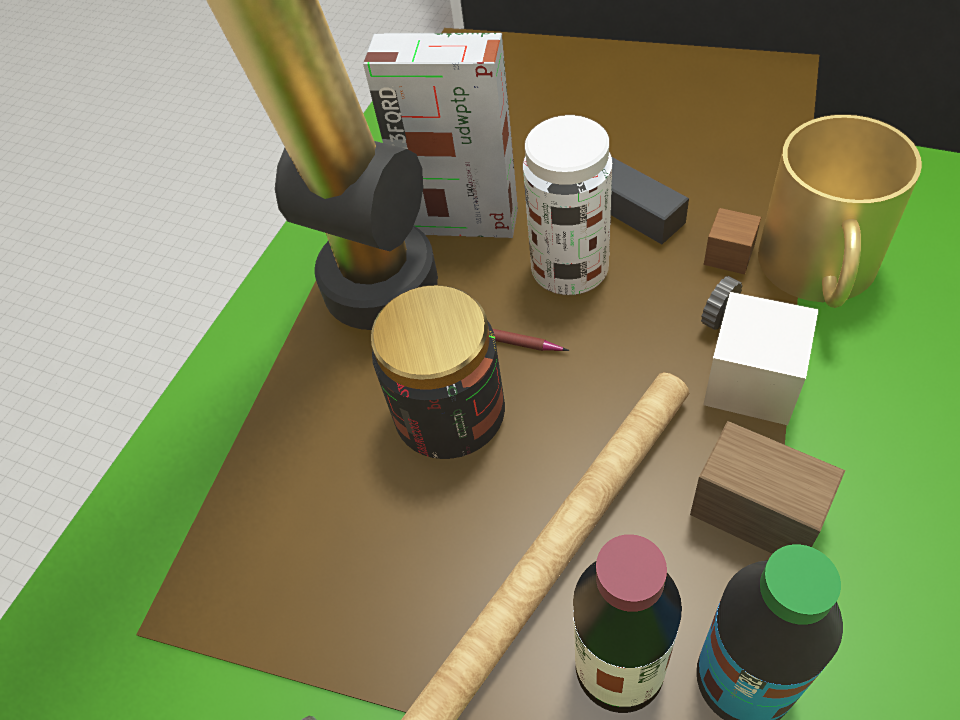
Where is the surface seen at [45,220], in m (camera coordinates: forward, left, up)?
(2.018, 1.059, 0.340)

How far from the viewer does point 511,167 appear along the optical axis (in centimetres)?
65.2

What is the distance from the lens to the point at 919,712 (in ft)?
1.480

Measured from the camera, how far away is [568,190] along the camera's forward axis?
0.551 m

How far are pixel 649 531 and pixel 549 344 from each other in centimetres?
15.7

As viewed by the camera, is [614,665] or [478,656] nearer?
[614,665]

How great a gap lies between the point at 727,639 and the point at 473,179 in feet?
1.275

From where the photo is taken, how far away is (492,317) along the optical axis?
0.638 meters

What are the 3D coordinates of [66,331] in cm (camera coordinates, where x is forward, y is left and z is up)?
(179.9, 89.8, 6.2)

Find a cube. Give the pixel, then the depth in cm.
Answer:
(761, 358), 52.4 cm

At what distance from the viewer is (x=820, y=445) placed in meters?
0.550

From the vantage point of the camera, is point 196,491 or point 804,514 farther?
point 196,491

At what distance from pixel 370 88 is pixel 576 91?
27.4cm

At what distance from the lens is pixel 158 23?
2.484 m

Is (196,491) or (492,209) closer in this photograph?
(196,491)

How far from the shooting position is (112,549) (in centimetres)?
56.0

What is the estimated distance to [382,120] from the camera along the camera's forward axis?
23.74 inches

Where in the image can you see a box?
(449,126)

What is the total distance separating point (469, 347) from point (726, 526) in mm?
194
